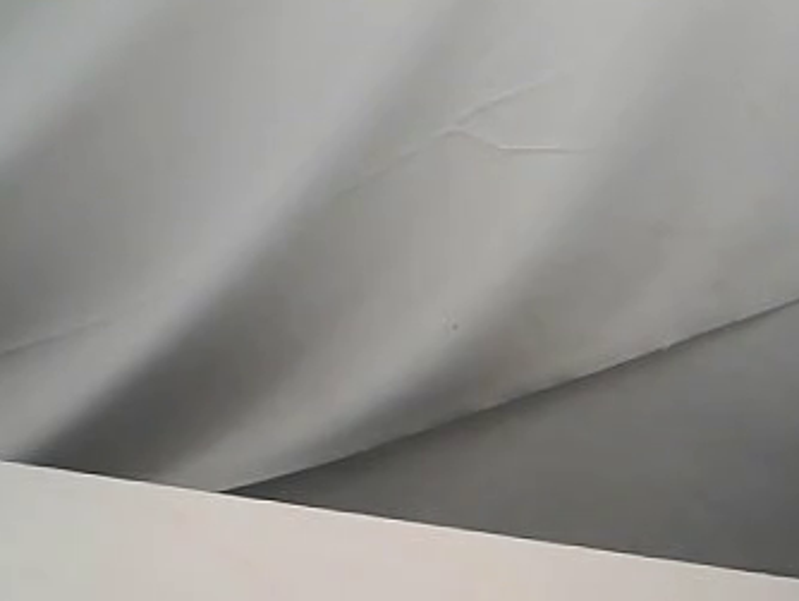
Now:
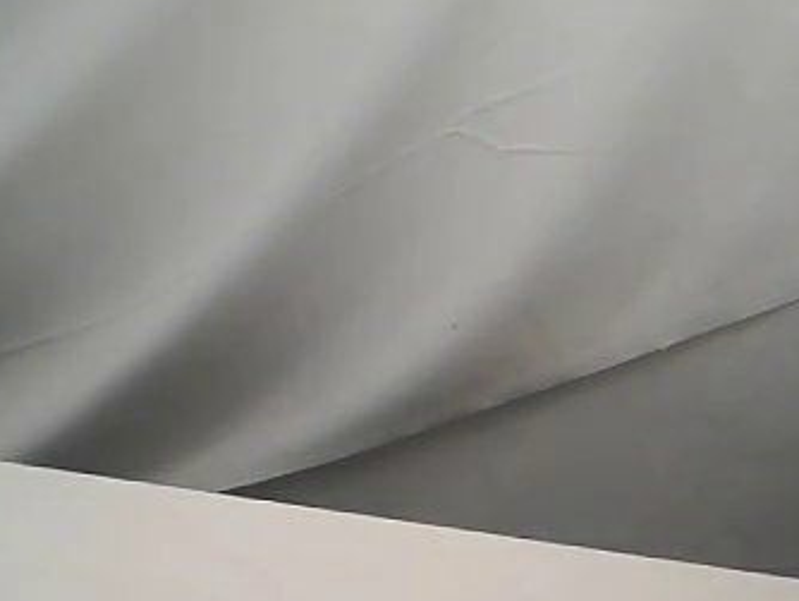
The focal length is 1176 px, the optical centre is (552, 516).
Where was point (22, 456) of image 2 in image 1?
[21, 455]
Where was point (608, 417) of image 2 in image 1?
[608, 418]
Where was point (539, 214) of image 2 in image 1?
[538, 213]
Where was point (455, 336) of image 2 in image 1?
[455, 336]
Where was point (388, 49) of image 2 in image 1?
[388, 48]
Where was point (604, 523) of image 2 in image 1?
[603, 523]
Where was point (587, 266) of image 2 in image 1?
[586, 266]
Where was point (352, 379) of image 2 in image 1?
[352, 379]
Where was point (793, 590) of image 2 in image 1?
[792, 590]
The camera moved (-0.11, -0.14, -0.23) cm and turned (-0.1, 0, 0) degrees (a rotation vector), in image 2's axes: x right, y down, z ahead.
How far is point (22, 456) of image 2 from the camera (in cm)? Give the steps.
Same point in image 1: (21, 455)
Lens distortion: small
Corrected for the turn = (21, 455) rotated by (0.1, 0, 0) degrees = (21, 453)
Parallax in y = 453 - 456 = -3 px, too small to triangulate
Depth by eye ≈ 118.9 cm
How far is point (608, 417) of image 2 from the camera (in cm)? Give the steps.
Same point in image 1: (608, 418)
Lens distortion: small
Corrected for the turn = (608, 418) rotated by (0.1, 0, 0) degrees = (608, 416)
Parallax in y = 416 - 417 = -1 px, too small to triangulate
Depth by eye ≈ 101.4 cm
